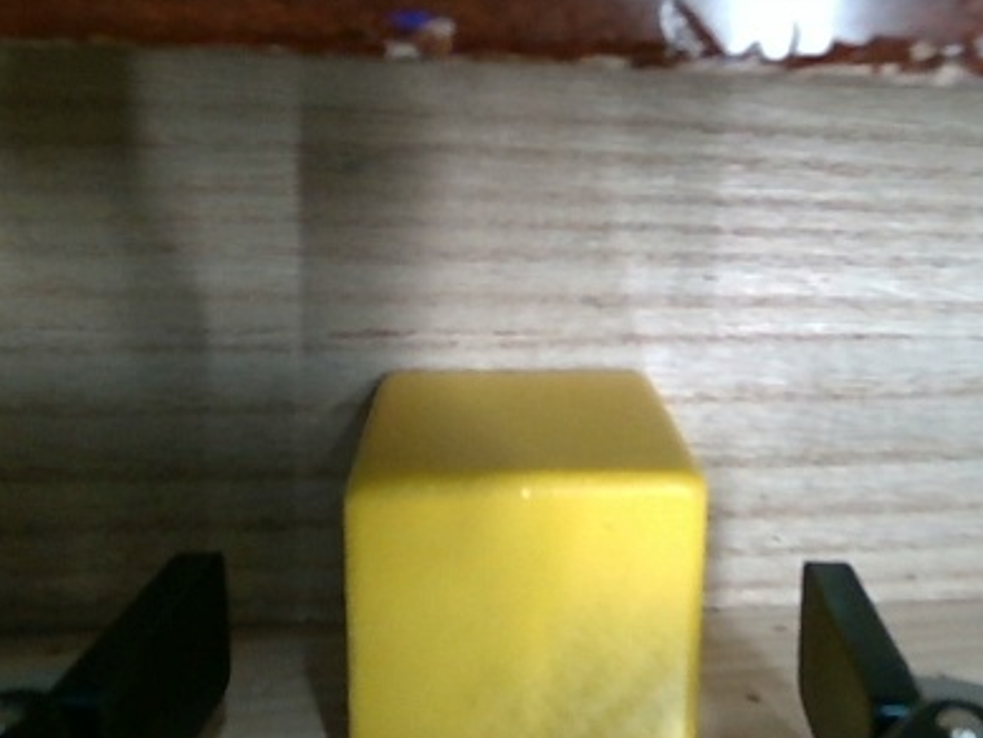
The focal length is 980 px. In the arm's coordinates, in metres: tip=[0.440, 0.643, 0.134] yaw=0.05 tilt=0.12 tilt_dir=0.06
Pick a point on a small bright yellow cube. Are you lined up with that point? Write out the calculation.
Small bright yellow cube: pixel (526, 580)
Spot straight below the gripper: (523, 584)
Offset right in the picture ≈ -0.001 m
Offset up in the picture ≈ 0.015 m
Picture right, in the arm's axes = (cos(yaw), sin(yaw)) = (cos(0.05), sin(0.05)) = (0.999, 0.050)
Picture up, in the arm's axes = (-sin(yaw), cos(yaw)) = (-0.050, 0.999)
Move = offset right · picture right + offset up · picture up = -0.001 · (0.999, 0.050) + 0.015 · (-0.050, 0.999) = (-0.002, 0.015) m
New position = tip + move = (0.440, 0.643) + (-0.002, 0.015) = (0.438, 0.658) m
Distance to move = √((-0.002)² + 0.015²) = 0.015 m
Lined up (within 0.02 m)? 0.015 < 0.02, so yes
